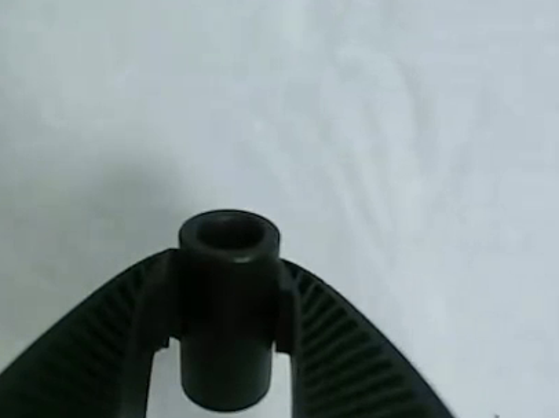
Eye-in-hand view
### am i right that the spot at <532, 377> is further from camera than the black sleeve at <230, 315>
Write 1 for yes and 0 for no.
1

### what depth is the spot at <477, 81> at
Measure in cm.
15.1

### Which is nearer to us in this shot, the spot at <511, 404> or the spot at <260, 359>?
spot at <260, 359>

